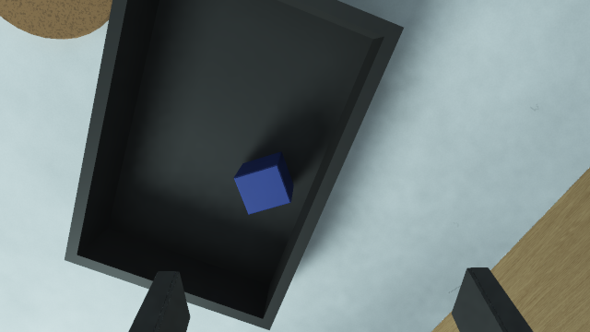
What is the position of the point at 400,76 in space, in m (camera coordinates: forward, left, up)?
(0.199, -0.060, 0.051)

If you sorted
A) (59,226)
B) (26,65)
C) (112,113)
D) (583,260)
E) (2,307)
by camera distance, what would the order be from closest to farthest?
(112,113) → (26,65) → (59,226) → (2,307) → (583,260)

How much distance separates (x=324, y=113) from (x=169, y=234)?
131 millimetres

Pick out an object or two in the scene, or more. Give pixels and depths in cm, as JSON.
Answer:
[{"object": "tray", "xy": [211, 121], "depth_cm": 21.0}, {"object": "block", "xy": [265, 183], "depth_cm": 19.2}]

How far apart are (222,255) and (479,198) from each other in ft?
0.56

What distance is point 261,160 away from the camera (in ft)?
0.68

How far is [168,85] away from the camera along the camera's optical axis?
205 millimetres

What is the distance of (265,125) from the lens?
0.686 feet

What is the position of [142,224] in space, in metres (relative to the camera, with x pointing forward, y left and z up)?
(0.234, 0.102, -0.039)

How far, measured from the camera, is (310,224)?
0.19 meters

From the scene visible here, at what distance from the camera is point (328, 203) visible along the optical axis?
0.23 meters

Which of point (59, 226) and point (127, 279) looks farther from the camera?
point (59, 226)

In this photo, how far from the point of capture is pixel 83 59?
0.676 feet

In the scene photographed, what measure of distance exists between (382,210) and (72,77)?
0.21 metres

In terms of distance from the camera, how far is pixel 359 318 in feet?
0.83

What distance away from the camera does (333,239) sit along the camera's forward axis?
0.766 feet

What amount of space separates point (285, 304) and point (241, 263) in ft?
0.15

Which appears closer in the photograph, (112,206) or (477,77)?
(477,77)
